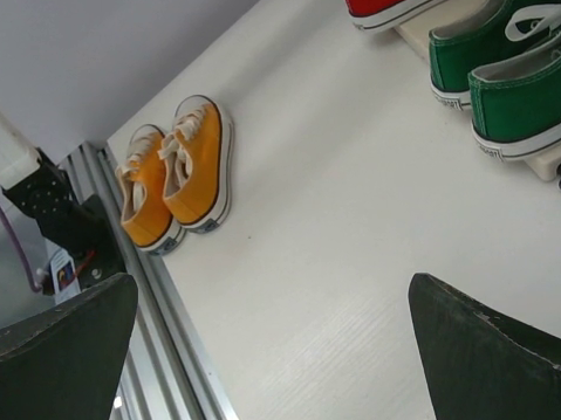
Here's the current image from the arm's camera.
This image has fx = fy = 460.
From where the picture was taken, the spot at (29,400) is about eight centimetres away.
From where the picture was taken, the spot at (289,83) is about sixty-five centimetres away.
From where the picture was taken, the spot at (239,178) is about fifty-nine centimetres away.
